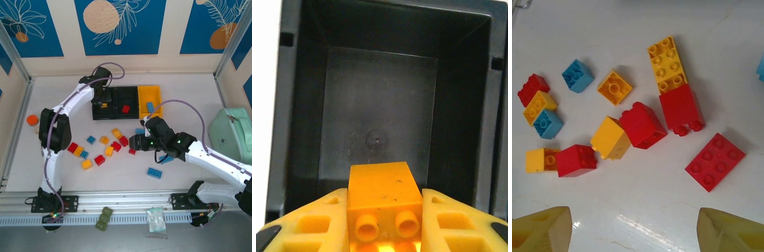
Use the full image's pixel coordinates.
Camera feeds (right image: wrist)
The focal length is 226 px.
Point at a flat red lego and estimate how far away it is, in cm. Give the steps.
Pixel: (715, 161)
Opposite edges: (697, 180), (732, 143)
Size in the image = √((732 - 697)² + (180 - 143)²) = 51 px
True size ≈ 4.7 cm
Depth = focal length · true size / size in the image = 226 · 4.7 / 51 = 20.8 cm
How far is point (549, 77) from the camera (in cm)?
36.8
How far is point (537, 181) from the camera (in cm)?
34.9
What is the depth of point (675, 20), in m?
0.269
